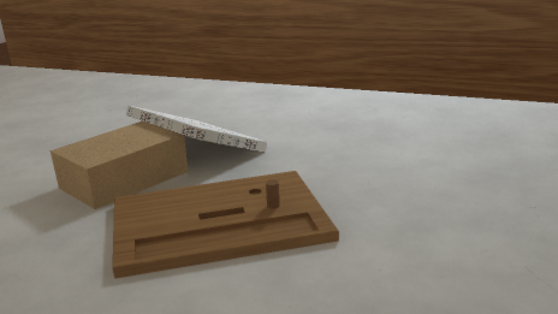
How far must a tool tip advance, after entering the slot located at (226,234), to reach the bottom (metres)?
0.004 metres
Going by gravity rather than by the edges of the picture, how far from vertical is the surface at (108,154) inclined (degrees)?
89°
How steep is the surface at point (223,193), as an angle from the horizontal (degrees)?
0°
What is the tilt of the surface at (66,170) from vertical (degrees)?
0°
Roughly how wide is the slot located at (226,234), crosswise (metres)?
0.029 metres
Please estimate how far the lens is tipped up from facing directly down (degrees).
68°
